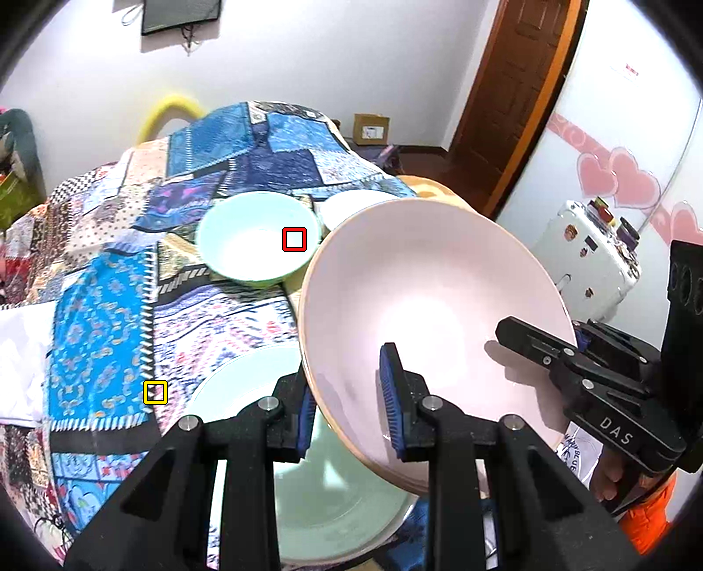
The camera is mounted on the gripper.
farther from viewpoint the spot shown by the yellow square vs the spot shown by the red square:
The spot shown by the red square
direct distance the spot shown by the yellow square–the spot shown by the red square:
24.7cm
